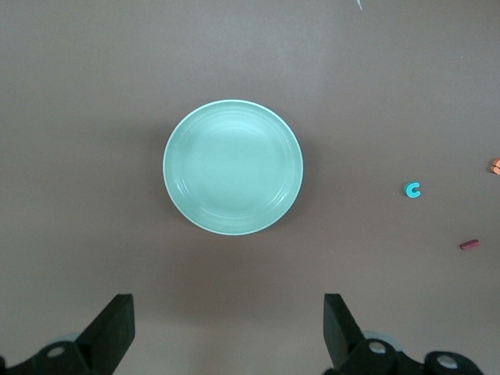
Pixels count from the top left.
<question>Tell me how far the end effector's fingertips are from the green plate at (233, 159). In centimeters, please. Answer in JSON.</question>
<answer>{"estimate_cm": 31.9}</answer>
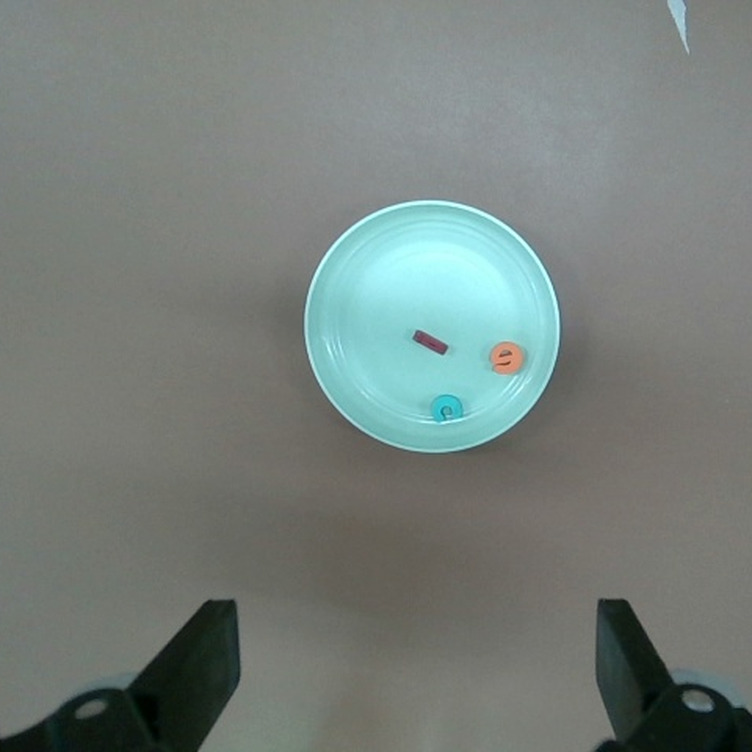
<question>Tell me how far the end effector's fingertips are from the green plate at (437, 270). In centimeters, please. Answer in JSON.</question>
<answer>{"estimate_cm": 34.6}</answer>
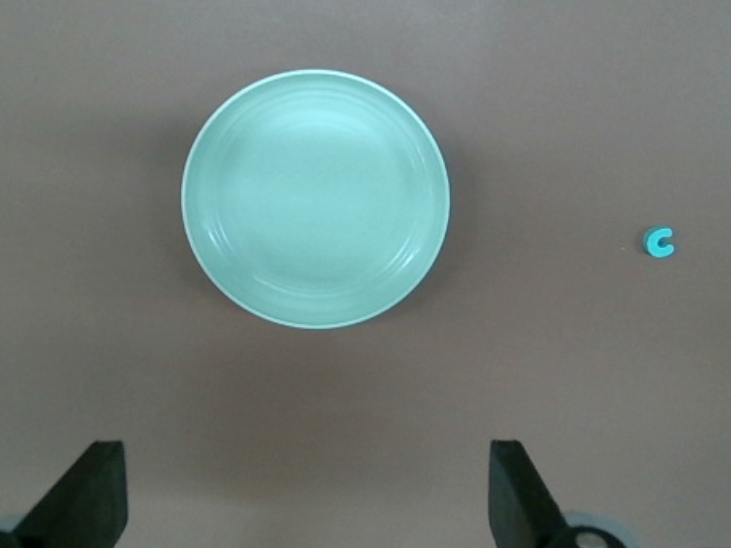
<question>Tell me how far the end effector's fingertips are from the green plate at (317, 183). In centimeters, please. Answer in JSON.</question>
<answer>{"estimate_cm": 31.9}</answer>
